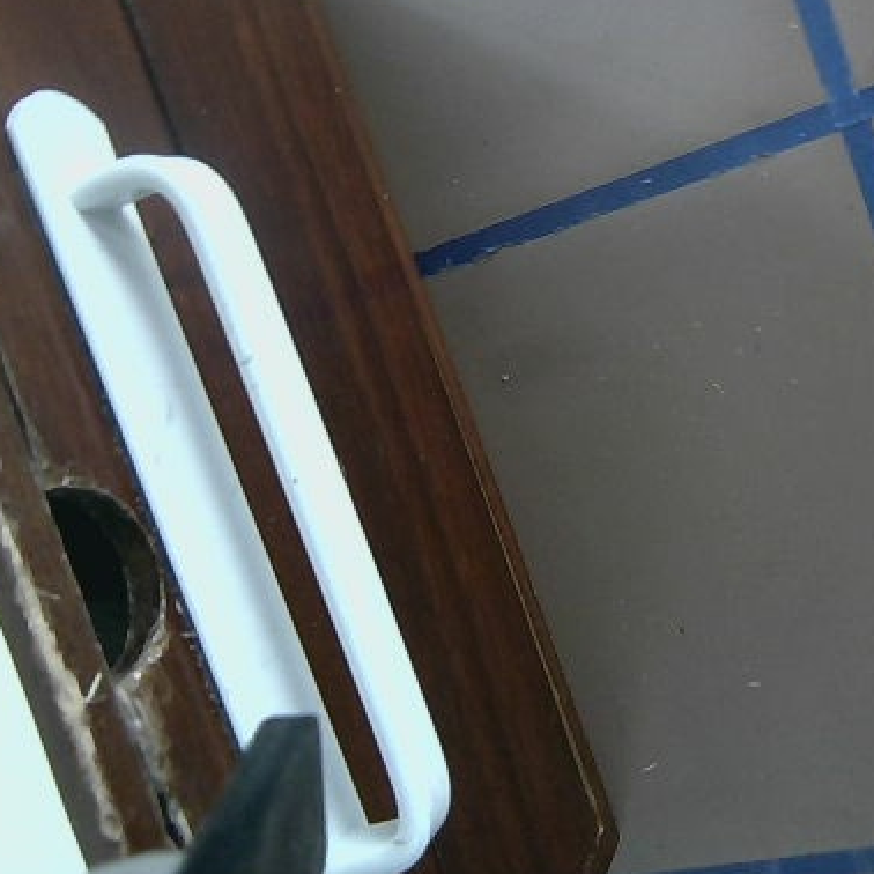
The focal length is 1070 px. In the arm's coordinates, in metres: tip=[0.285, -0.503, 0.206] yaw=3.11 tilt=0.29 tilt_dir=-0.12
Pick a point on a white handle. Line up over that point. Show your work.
White handle: at (86, 190)
Going straight down, the gripper lands at: (782, 465)
Error right in the picture: about -0.128 m
Error up in the picture: about 0.088 m
Picture right, in the arm's axes = (cos(yaw), sin(yaw)) = (cos(3.11), sin(3.11)) = (-1.000, 0.032)
Picture up, in the arm's axes = (-sin(yaw), cos(yaw)) = (-0.032, -1.000)
Move = error right * picture right + error up * picture up = -0.128 * (-1.000, 0.032) + 0.088 * (-0.032, -1.000) = (0.125, -0.092) m
Goal = tip + move = (0.285, -0.503) + (0.125, -0.092) = (0.410, -0.595) m
Length of the move = sqrt(0.125^2 + (-0.092)^2) = 0.155 m
Lined up before moving (within 0.02 m)? 0.155 >= 0.02, so no
